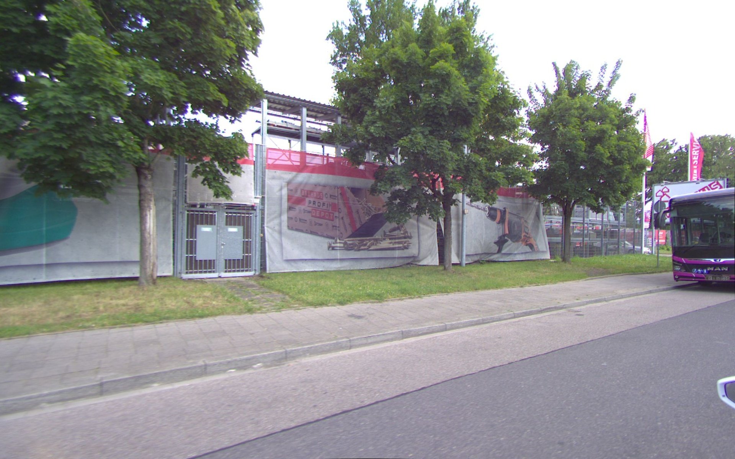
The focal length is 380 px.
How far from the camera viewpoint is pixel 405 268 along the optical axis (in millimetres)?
13225

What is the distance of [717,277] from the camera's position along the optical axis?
14368mm

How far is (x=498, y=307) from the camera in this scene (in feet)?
25.9

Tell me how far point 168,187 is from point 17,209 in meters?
3.24

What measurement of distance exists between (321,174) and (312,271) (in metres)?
3.51

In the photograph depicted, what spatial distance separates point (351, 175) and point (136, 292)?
8.18 meters

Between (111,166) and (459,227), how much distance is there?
1342cm

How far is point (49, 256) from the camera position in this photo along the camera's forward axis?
8.78 m

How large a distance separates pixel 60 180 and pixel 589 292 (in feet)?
39.5

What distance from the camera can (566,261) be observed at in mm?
17599

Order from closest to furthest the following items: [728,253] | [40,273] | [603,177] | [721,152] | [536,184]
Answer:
[40,273], [728,253], [603,177], [536,184], [721,152]

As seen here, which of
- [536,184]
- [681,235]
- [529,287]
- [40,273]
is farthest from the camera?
[536,184]

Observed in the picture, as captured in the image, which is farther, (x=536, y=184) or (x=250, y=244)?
(x=536, y=184)

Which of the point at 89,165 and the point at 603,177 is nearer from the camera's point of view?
the point at 89,165

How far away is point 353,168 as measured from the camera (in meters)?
14.3

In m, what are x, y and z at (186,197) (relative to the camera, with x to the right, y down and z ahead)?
(-5.40, -0.97, 11.08)

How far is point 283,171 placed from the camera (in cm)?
1266

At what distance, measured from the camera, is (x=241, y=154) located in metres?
9.81

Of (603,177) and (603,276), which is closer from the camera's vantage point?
(603,276)

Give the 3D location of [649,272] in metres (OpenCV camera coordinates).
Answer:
(11.20, 1.55, 15.16)

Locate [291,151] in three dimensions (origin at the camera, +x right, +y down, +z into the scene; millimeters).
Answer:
(-2638, -2615, 12699)

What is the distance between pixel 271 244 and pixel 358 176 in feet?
13.7

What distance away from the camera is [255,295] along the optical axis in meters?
8.50
